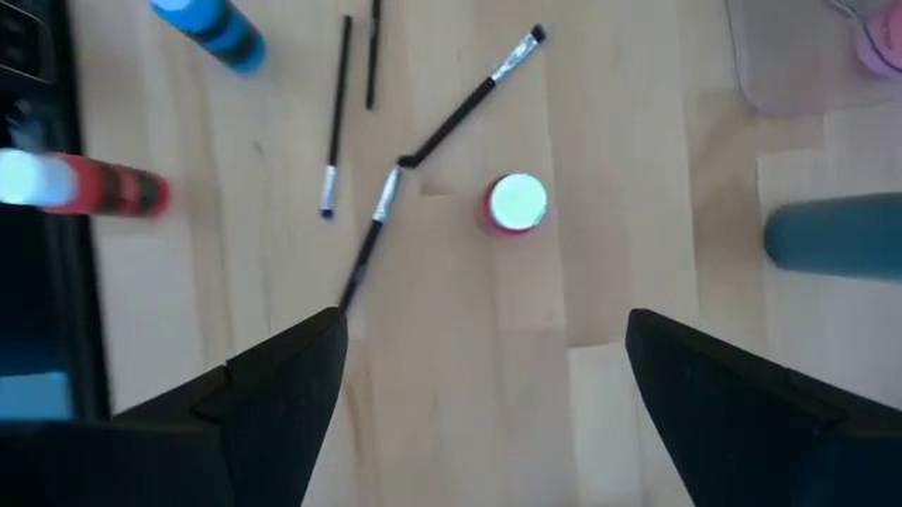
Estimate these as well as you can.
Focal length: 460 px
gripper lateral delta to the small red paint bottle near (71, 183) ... left by 213 millimeters
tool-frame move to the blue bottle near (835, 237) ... right by 209 millimeters / down by 28 millimeters / forward by 150 millimeters
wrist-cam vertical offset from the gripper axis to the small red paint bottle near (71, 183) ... up by 4 millimeters
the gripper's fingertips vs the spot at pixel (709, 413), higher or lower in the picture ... higher
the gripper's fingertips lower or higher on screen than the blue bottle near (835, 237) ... lower
